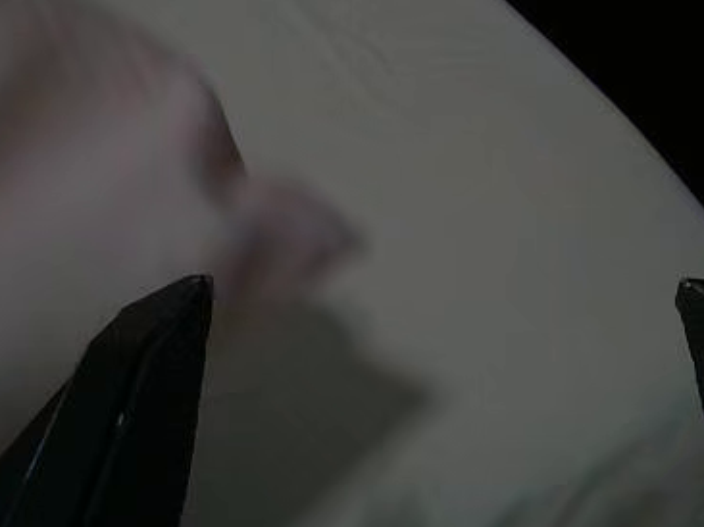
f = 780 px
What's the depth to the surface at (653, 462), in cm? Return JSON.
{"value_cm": 25.0}

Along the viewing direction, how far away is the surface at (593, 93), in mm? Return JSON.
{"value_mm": 334}

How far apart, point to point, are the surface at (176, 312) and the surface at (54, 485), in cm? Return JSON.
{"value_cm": 3.0}

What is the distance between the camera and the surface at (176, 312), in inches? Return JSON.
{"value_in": 4.0}

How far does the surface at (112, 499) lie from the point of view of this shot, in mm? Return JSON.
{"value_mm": 78}

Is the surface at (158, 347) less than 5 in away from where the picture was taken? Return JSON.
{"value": true}

